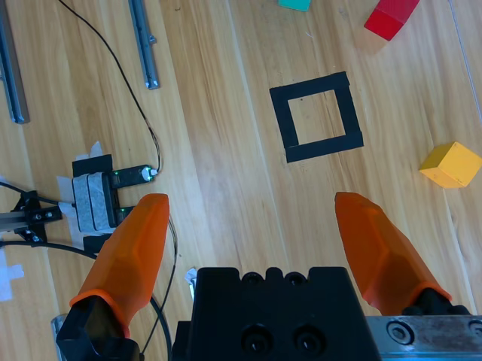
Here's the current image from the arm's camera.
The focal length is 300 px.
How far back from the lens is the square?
38.9 cm
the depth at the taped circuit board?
37.6 cm
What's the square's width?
10.1 cm
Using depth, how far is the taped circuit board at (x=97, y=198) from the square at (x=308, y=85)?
31.2 cm
